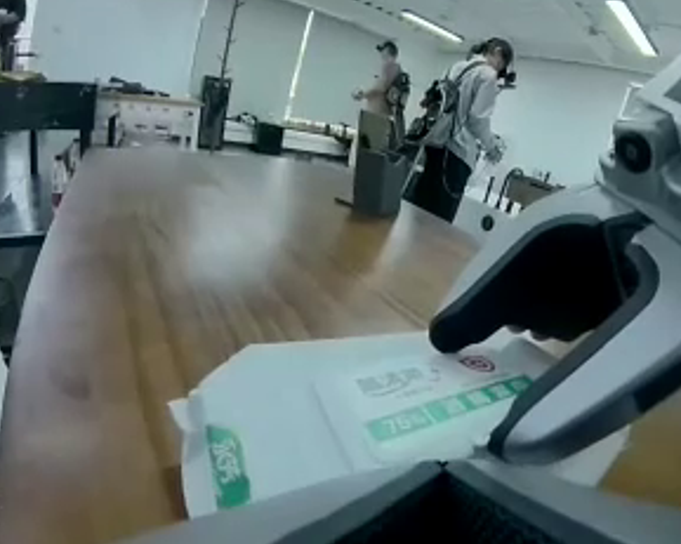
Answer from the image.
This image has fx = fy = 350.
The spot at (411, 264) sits 41.3 centimeters from the camera.
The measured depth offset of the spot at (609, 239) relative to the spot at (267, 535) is 5.2 centimeters.
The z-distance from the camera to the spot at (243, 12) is 482.6 centimeters.
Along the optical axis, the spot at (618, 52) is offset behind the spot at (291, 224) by 265.5 centimeters.
